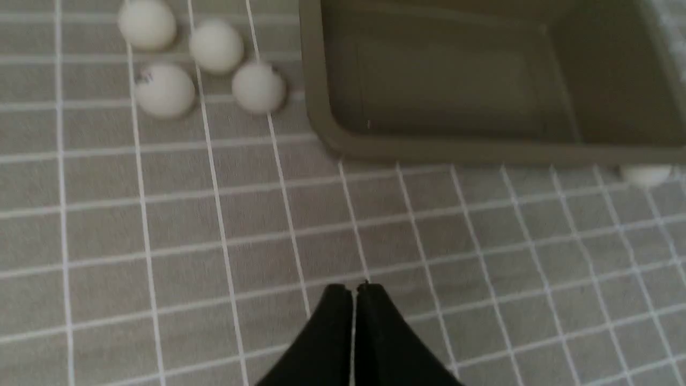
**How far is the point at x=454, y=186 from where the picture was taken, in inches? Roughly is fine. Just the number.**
16

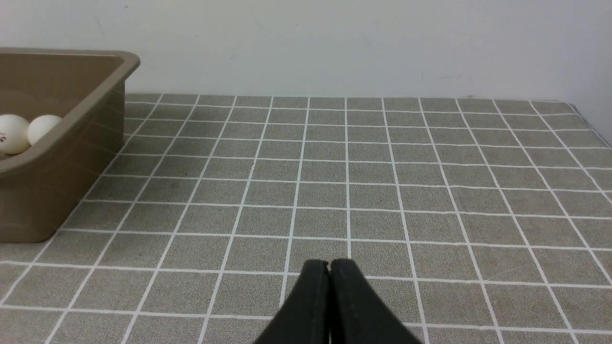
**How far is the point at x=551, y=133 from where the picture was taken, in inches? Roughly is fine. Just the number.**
20

